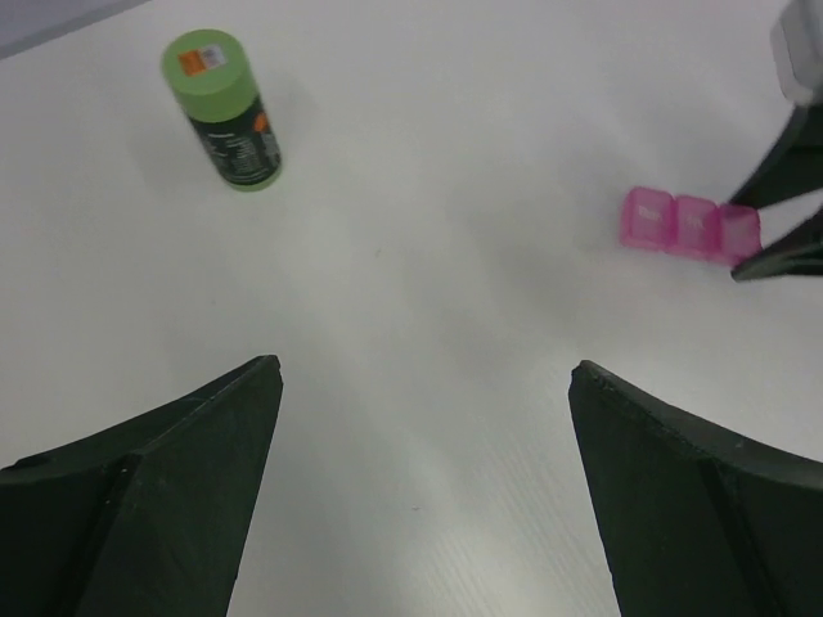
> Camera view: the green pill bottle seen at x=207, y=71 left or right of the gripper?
left
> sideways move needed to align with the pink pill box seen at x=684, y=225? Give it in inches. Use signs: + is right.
+6.6
